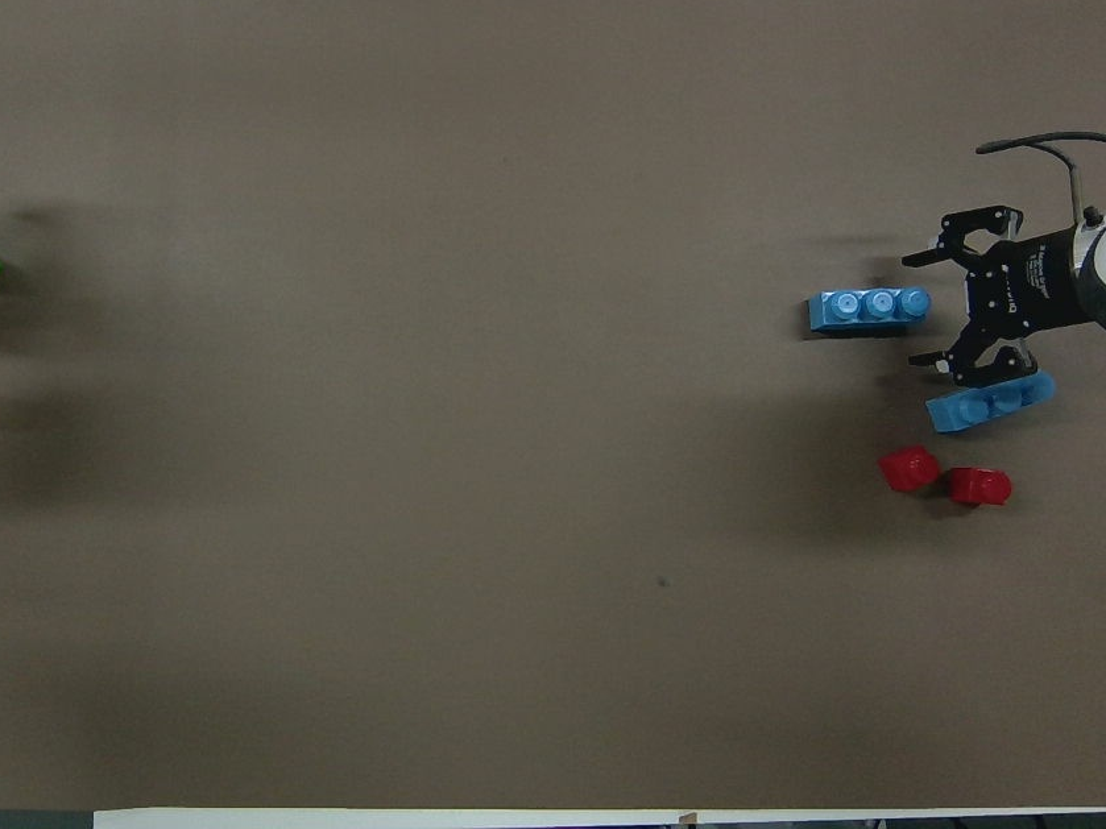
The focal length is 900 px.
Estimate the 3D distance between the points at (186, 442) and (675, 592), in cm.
47.7
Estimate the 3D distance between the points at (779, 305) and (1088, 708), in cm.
45.6
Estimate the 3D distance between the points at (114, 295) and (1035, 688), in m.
0.93
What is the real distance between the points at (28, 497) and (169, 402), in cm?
15.5
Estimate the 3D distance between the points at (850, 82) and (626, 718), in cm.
64.4
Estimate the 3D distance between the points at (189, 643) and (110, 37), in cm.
58.9
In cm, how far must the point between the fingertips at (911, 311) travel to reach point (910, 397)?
8.3
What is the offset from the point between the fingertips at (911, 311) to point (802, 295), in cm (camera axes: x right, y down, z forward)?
-8.7, -1.7, 3.9
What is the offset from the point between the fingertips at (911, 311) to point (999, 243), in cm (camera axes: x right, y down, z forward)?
3.7, -5.3, -7.9
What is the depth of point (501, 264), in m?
0.88
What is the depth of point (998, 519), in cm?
84.1
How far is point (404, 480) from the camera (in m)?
0.85
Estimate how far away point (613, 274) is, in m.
0.86
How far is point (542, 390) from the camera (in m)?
0.85
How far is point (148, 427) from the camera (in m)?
0.85
